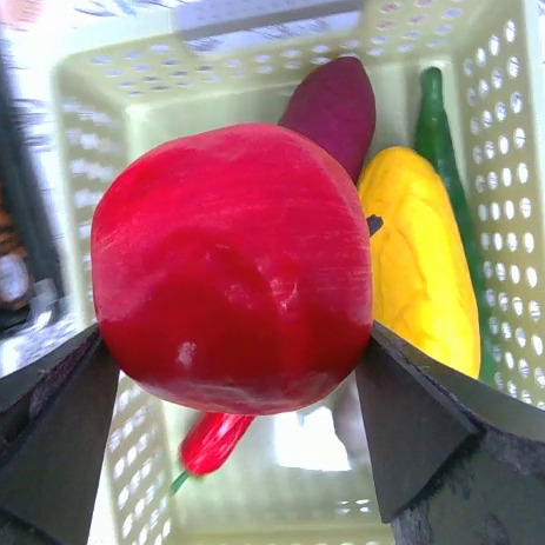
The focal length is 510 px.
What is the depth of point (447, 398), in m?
0.09
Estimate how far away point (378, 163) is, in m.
0.25
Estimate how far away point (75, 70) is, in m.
0.24
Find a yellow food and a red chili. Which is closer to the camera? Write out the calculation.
Yellow food: at (423, 288), depth ~ 22.9 cm
Red chili: at (211, 439), depth ~ 28.7 cm
Compare the depths: 22.9 < 28.7
Closer to the camera: yellow food
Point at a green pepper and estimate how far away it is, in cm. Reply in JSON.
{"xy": [433, 138], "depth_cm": 26.7}
